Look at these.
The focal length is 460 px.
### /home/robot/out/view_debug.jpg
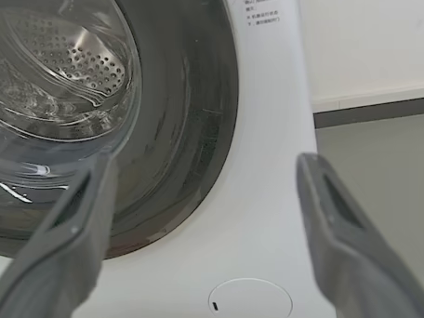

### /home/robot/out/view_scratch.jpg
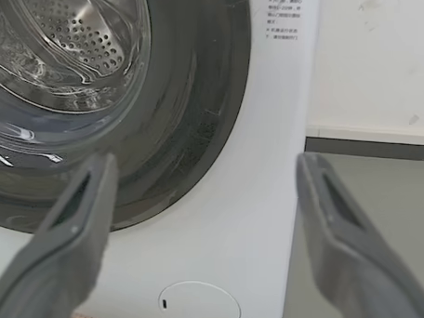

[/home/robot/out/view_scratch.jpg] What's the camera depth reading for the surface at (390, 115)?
1.081 m
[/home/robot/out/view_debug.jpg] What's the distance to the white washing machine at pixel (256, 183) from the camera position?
0.522 m
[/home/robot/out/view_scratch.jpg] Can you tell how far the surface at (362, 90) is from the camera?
1.061 m
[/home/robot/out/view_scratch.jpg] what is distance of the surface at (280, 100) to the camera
0.456 m
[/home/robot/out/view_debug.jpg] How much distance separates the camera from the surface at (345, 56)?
1.044 m
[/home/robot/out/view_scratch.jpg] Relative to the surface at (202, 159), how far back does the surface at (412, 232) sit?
0.464 m
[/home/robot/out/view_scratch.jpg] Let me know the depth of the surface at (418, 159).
1.132 m
